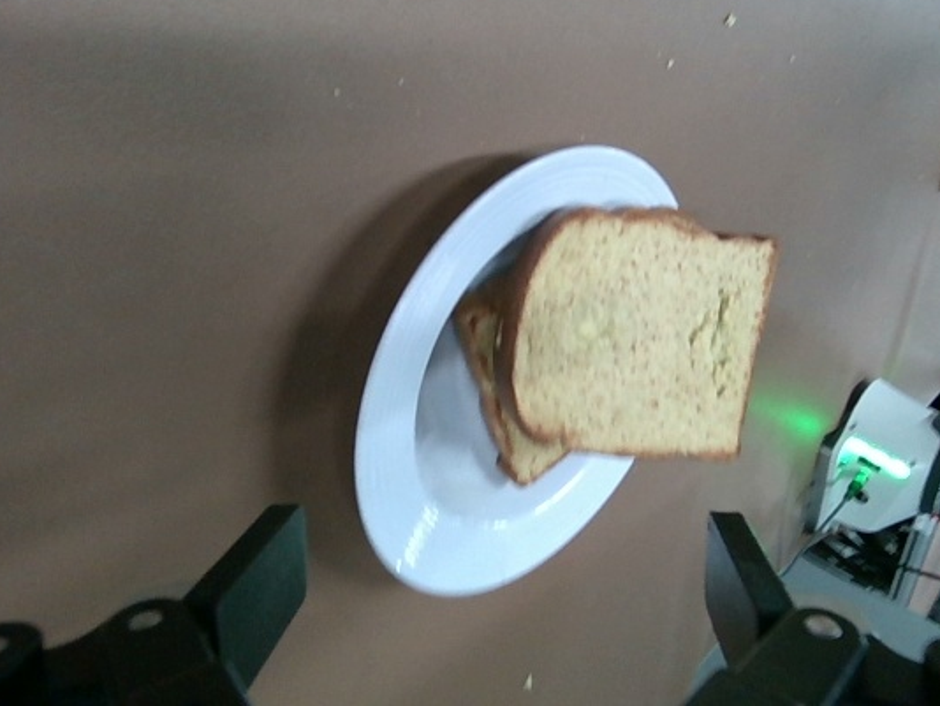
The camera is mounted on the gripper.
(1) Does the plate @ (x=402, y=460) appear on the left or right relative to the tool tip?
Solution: Left.
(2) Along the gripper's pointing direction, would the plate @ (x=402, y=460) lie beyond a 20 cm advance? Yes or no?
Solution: No.
